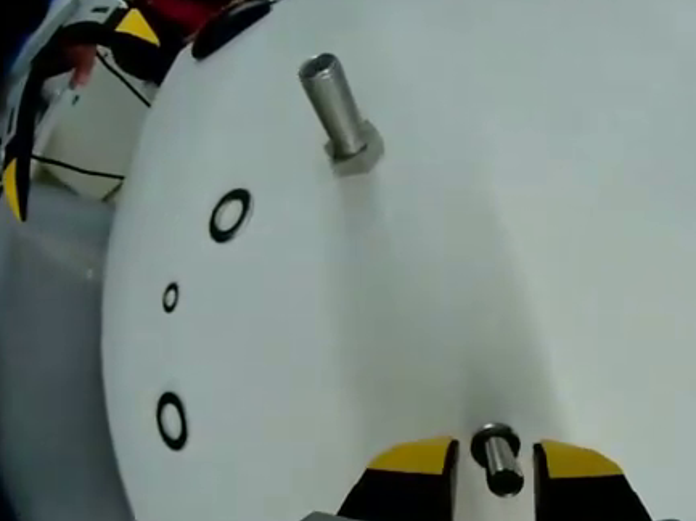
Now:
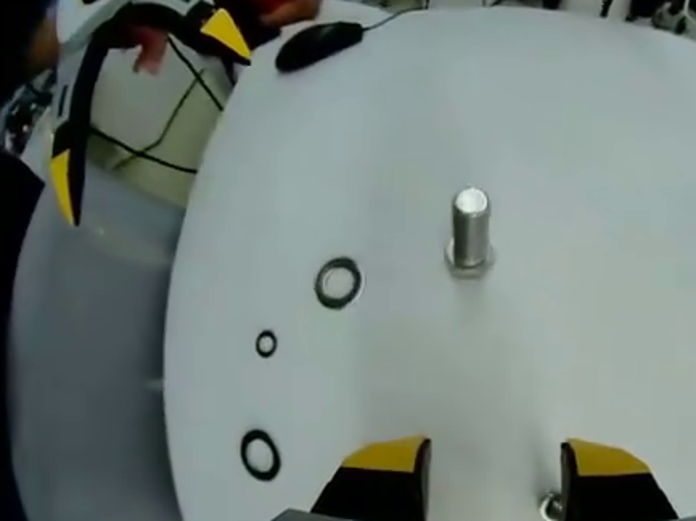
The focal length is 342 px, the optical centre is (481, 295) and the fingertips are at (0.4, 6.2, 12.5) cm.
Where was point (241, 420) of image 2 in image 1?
[157, 387]
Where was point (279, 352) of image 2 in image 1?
[180, 302]
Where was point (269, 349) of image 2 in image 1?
[172, 303]
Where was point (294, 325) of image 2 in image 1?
[194, 271]
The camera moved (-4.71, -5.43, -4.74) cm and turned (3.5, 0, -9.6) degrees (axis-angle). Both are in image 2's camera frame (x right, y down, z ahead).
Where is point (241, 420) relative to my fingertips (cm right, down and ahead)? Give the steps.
In image 1: (157, 387)
Lens distortion: too large to triangulate
Depth by eye ≈ 17.6 cm
Right of the camera ≈ -16.1 cm
Down from the camera ≈ 8.4 cm
From the fingertips = (right, down, depth) - fingertips = (-16.1, 8.4, 17.6) - (0.4, 6.2, 12.5) = (-16.5, 2.2, 5.1) cm
Is that point where the fingertips would close? no
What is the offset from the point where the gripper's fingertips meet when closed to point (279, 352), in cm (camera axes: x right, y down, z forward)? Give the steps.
In image 1: (180, 302)
Lens distortion: too large to triangulate
Depth by eye ≈ 19.4 cm
Right of the camera ≈ -13.3 cm
Down from the camera ≈ 3.7 cm
From the fingertips = (right, down, depth) - fingertips = (-13.3, 3.7, 19.4) - (0.4, 6.2, 12.5) = (-13.7, -2.5, 6.9) cm
Is that point where the fingertips would close? no
